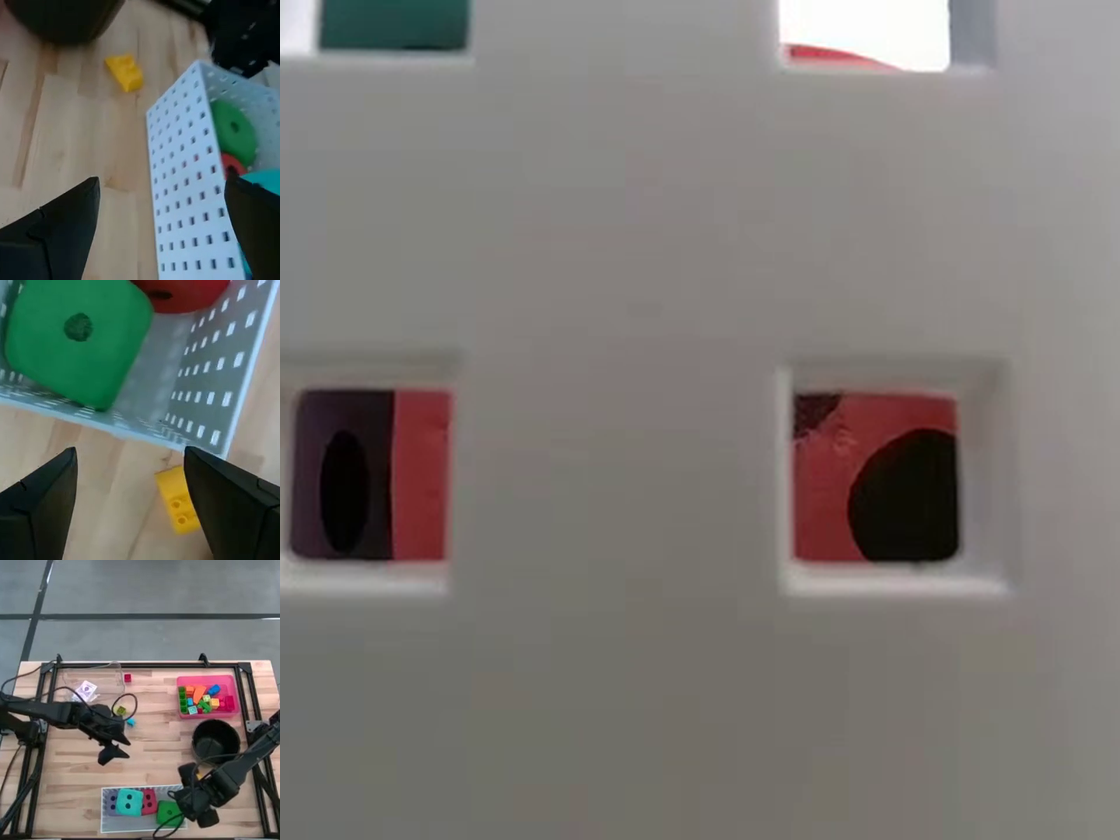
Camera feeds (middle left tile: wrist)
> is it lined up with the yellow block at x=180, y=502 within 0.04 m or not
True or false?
False.
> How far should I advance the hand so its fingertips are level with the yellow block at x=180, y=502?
8.9 cm.
